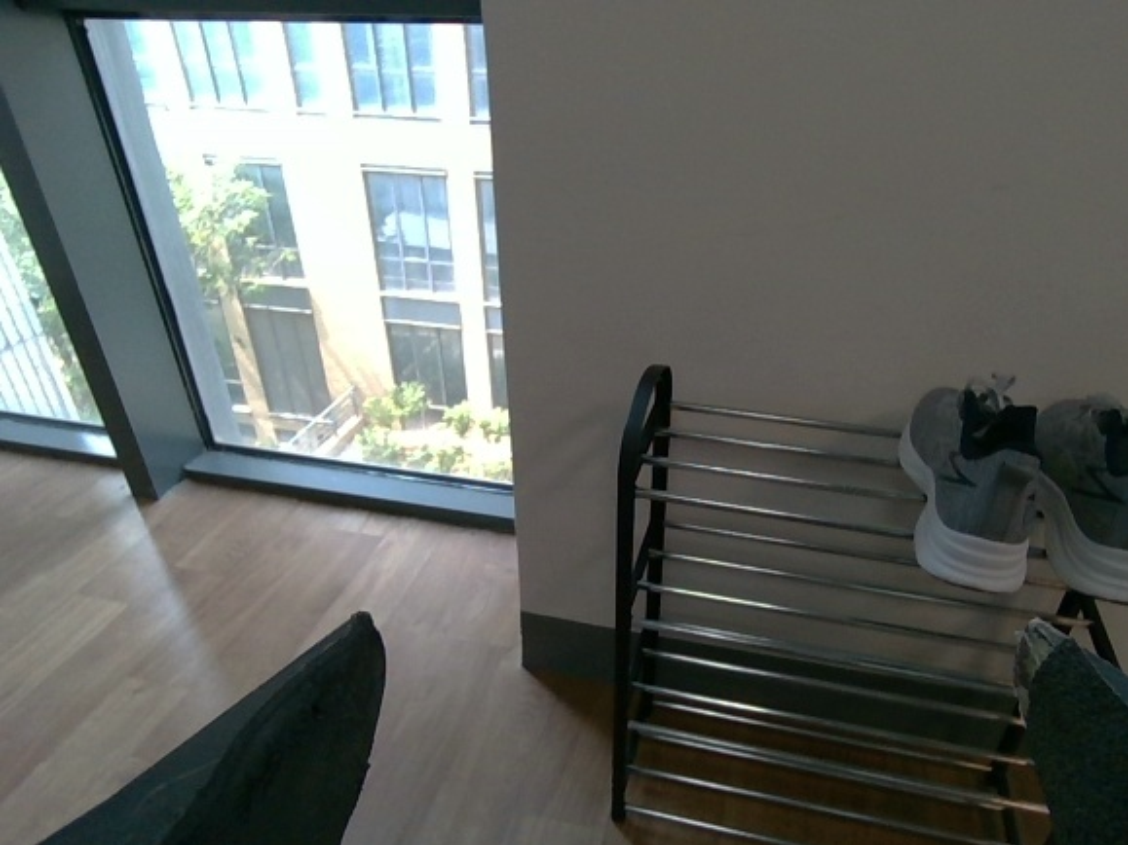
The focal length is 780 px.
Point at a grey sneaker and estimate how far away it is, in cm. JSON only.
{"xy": [967, 442], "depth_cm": 56.9}
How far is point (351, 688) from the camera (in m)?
0.09
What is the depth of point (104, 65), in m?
1.28
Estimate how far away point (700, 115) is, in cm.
64.8
